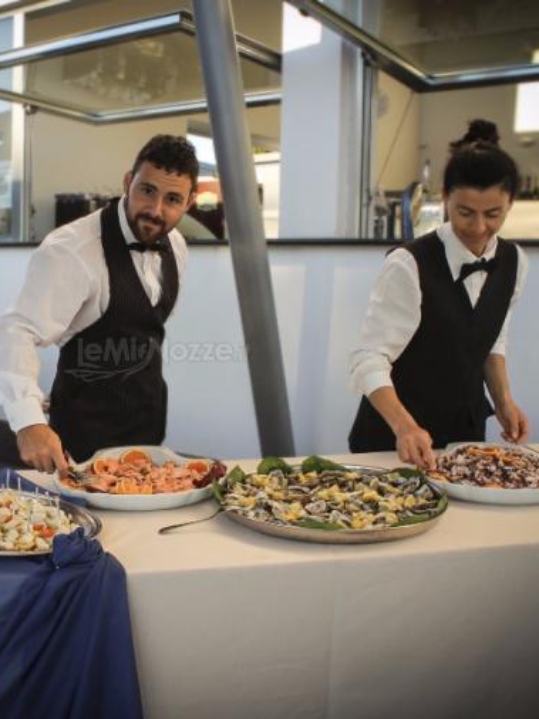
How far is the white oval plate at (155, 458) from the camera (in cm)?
156.5
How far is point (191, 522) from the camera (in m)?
1.50
